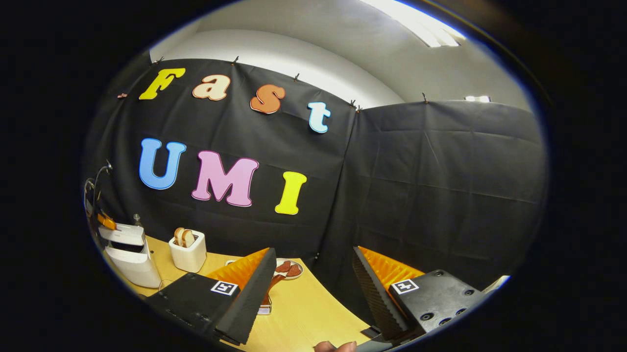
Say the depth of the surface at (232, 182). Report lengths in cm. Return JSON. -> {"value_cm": 79.2}
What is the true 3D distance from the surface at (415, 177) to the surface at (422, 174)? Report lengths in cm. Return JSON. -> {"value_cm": 4.8}
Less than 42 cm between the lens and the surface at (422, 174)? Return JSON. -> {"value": false}
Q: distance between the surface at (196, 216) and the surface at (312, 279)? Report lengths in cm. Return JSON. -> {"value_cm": 73.1}
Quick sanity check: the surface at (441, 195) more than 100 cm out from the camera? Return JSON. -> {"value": false}
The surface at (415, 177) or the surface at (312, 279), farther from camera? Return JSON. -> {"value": "surface at (415, 177)"}
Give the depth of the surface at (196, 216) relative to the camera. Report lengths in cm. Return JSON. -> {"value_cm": 68.2}
